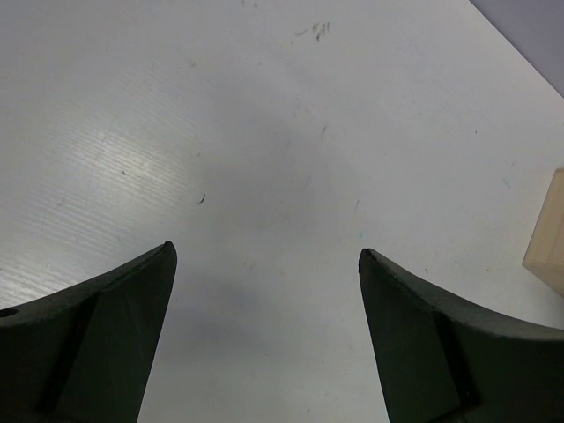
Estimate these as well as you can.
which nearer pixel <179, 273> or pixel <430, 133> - pixel <179, 273>
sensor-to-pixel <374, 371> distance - 0.386 m
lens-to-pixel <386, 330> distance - 0.113 m
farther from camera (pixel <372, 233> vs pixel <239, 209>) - pixel <372, 233>
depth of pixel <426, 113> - 0.410 m
